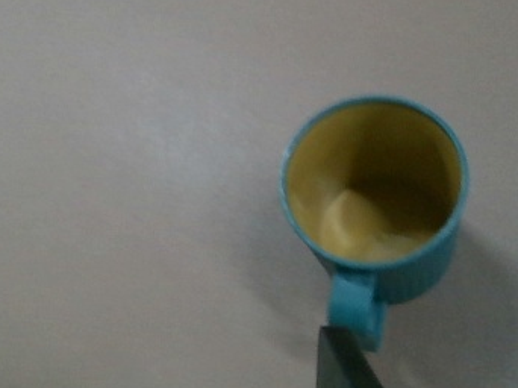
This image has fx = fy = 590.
To line the gripper up with the cup @ [376, 182], it needs to move 0.126 m right.
Along the tool axis, the cup @ [376, 182] sits beyond the tool tip by 0.192 m.
In the end effector frame, the vertical misalignment between the approach axis and the cup @ [376, 182] is 0.017 m up.
